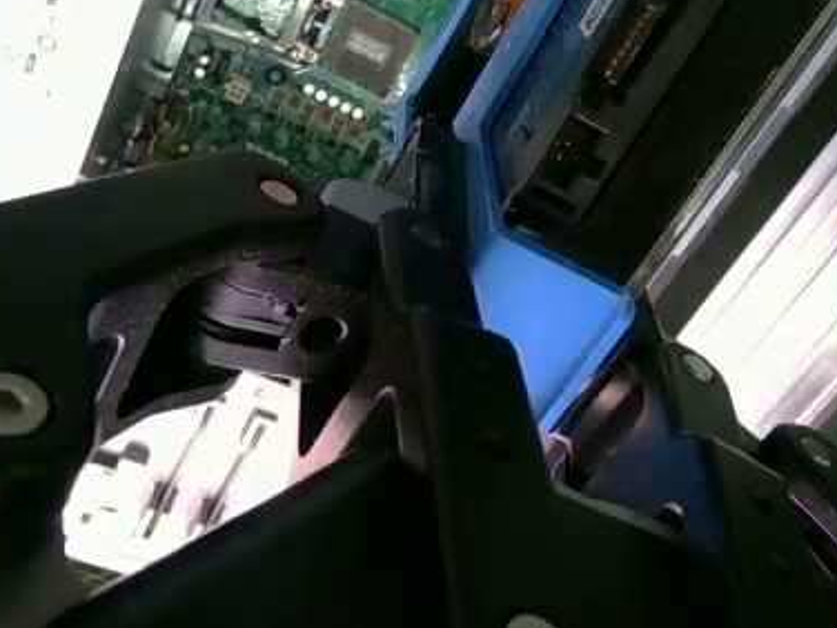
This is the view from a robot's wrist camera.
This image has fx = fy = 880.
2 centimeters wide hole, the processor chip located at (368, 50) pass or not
No.
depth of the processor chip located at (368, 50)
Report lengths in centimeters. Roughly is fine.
47 centimeters.
